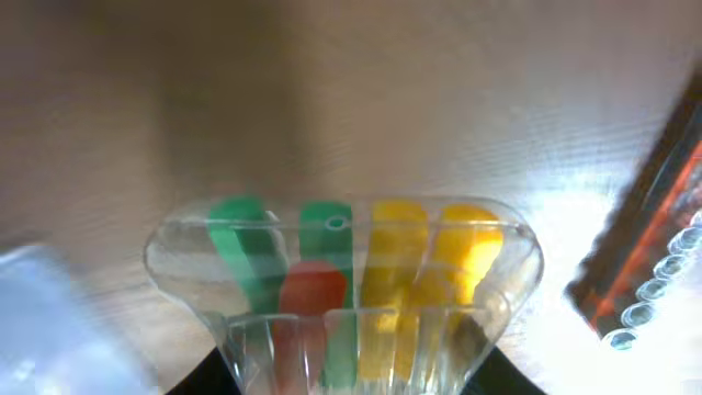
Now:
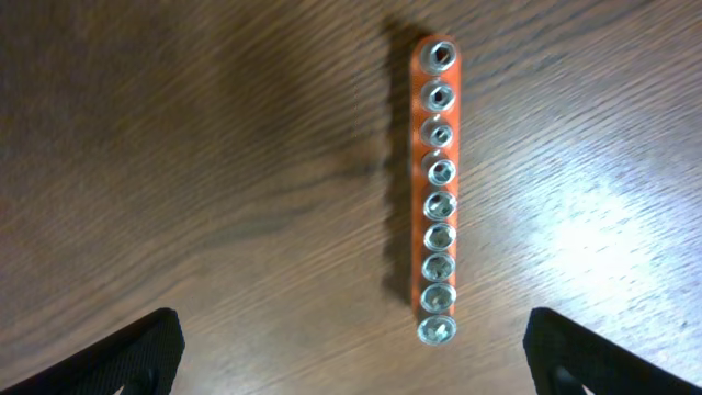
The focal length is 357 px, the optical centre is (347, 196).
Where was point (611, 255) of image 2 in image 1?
out of view
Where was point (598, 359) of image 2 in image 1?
on the gripper
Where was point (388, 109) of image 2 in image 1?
[657, 141]
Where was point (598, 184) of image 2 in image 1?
out of view
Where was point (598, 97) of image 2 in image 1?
out of view
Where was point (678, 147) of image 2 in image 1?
out of view
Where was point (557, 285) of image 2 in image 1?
out of view
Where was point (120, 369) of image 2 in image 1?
on the gripper
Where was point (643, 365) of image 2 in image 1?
on the gripper
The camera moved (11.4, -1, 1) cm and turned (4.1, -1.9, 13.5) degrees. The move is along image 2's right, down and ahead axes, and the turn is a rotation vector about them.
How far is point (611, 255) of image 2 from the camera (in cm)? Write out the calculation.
Same point in image 1: out of view, so can't triangulate
Depth by eye: about 15.7 cm
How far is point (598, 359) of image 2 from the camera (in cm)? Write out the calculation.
Same point in image 1: it moves with the camera, so can't triangulate
Depth by eye: about 6.7 cm
